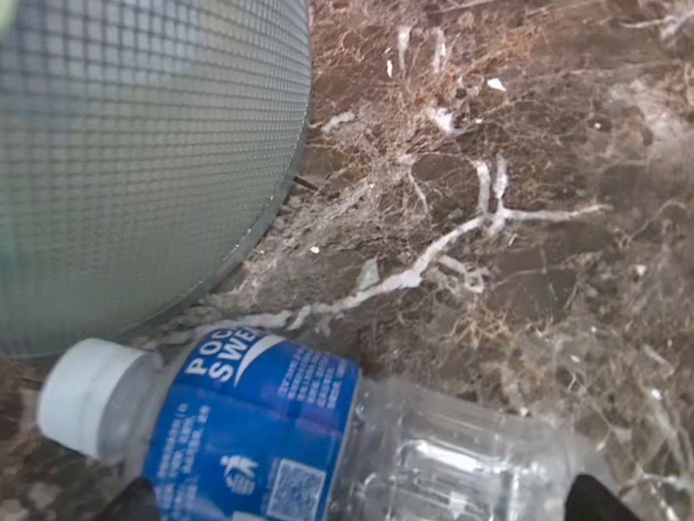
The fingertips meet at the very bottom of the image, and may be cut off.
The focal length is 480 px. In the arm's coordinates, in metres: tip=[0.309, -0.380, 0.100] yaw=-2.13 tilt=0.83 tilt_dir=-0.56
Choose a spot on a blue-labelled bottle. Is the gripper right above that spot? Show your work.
Blue-labelled bottle: pixel (372, 499)
Spot straight below the gripper: (353, 468)
Error right in the image ~ 0.007 m
Error up in the image ~ -0.010 m
Image right, in the arm's axes = (cos(yaw), sin(yaw)) = (cos(-2.13), sin(-2.13)) = (-0.531, -0.848)
Image up, in the arm's axes = (-sin(yaw), cos(yaw)) = (0.848, -0.531)
Move = error right * image right + error up * image up = 0.007 * (-0.531, -0.848) + (-0.010) * (0.848, -0.531) = (-0.012, -0.001) m
Goal = tip + move = (0.309, -0.380) + (-0.012, -0.001) = (0.297, -0.381) m
Length of the move = sqrt((-0.012)**2 + (-0.001)**2) = 0.012 m
Lined up (within 0.02 m)? 0.012 < 0.02, so yes
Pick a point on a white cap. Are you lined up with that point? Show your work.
White cap: pixel (76, 390)
Spot straight below the gripper: (353, 468)
Error right in the image ~ -0.076 m
Error up in the image ~ 0.022 m
Image right, in the arm's axes = (cos(yaw), sin(yaw)) = (cos(-2.13), sin(-2.13)) = (-0.531, -0.848)
Image up, in the arm's axes = (-sin(yaw), cos(yaw)) = (0.848, -0.531)
Move = error right * image right + error up * image up = -0.076 * (-0.531, -0.848) + 0.022 * (0.848, -0.531) = (0.059, 0.053) m
Goal = tip + move = (0.309, -0.380) + (0.059, 0.053) = (0.368, -0.327) m
Length of the move = sqrt(0.059**2 + 0.053**2) = 0.079 m
Lined up (within 0.02 m)? 0.079 >= 0.02, so no
